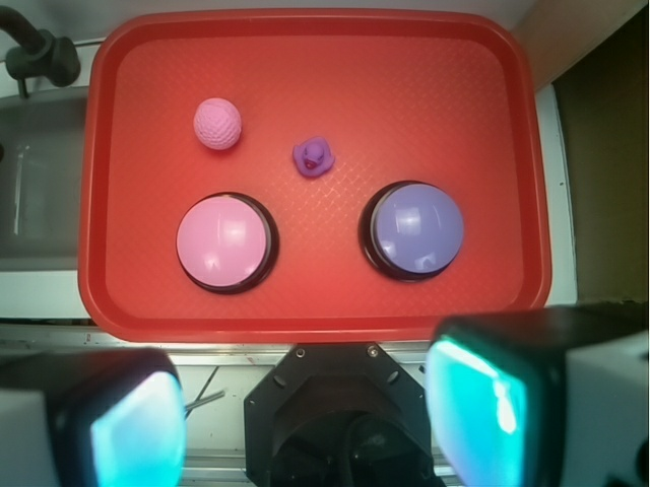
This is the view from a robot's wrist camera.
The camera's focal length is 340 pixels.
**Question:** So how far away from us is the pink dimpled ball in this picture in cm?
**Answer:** 26.7

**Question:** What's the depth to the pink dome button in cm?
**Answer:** 25.2

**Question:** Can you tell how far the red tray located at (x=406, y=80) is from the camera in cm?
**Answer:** 30.4

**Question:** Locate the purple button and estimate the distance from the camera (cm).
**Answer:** (x=416, y=227), 25.8 centimeters

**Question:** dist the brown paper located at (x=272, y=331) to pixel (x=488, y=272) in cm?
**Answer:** Can't see any brown paper

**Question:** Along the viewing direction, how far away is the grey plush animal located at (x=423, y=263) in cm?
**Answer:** No grey plush animal visible

